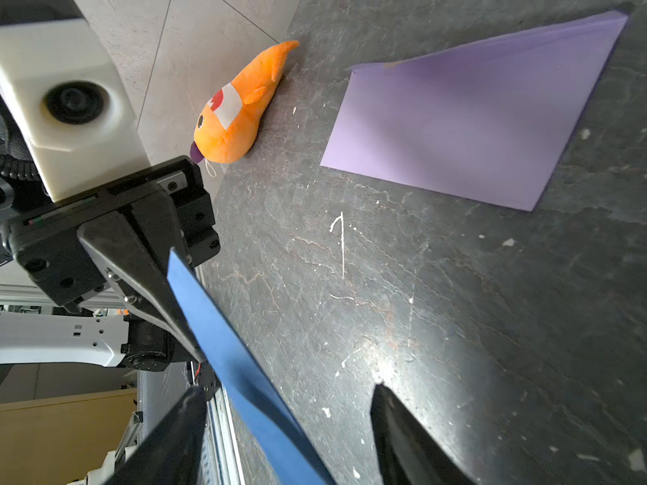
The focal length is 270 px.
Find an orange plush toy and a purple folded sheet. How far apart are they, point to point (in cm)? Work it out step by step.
Orange plush toy: pixel (242, 108), depth ≈ 44.2 cm
Purple folded sheet: pixel (463, 126), depth ≈ 21.3 cm
Offset across the image ≈ 24.6 cm
Depth offset = 44.2 − 21.3 = 22.9 cm
Distance = √(offset across the image² + depth offset²) = √(24.6² + 22.9²) = 33.6 cm
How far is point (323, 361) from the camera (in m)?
0.290
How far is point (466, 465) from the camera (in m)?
0.179
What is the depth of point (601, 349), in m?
0.142
